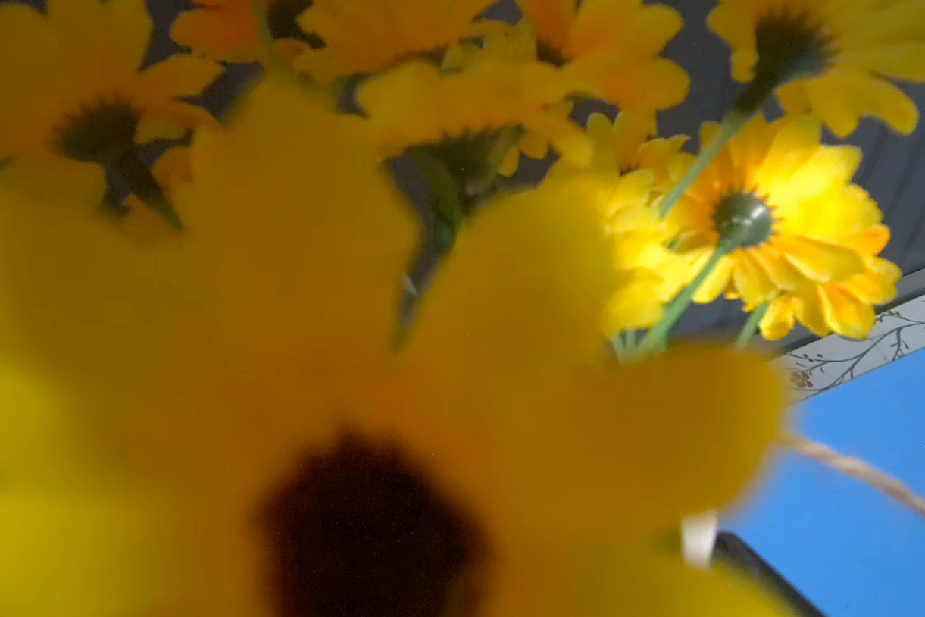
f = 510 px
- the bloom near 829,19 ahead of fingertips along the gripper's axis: 3.7 centimetres.
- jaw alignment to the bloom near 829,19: Right 6.4 centimetres, up 8.4 centimetres.
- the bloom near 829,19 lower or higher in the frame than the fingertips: Higher.
